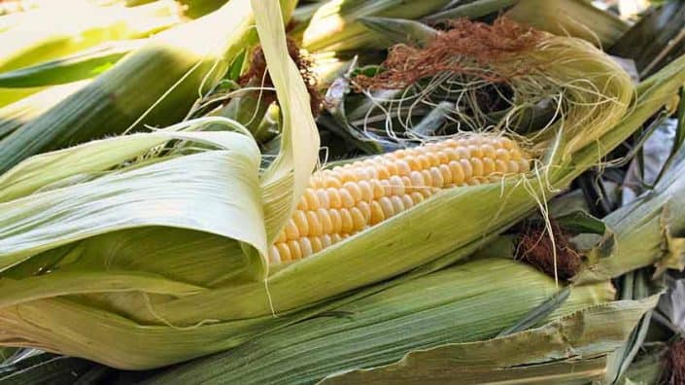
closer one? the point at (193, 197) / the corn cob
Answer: the point at (193, 197)
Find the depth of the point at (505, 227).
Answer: 53.4 cm
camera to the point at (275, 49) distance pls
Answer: 41.9 cm
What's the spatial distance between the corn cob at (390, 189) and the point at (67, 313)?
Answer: 16.5 cm
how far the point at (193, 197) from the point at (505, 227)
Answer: 18.9 cm
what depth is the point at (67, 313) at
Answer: 43.8 cm
